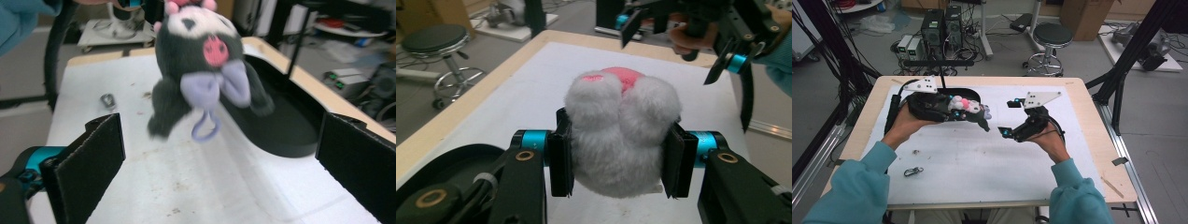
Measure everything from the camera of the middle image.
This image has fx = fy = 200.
Prompt: Camera-to-plush toy at (620, 136) range?
a) 5 in
b) 1 in
c) 2 in
d) 3 in
Response: d

Prompt: the spot at (531, 120) further than 7 in from cam
a) Yes
b) No
Response: a

Prompt: So how far away from us is the spot at (598, 206) in this picture?
a) 7 in
b) 11 in
c) 5 in
d) 3 in
Response: b

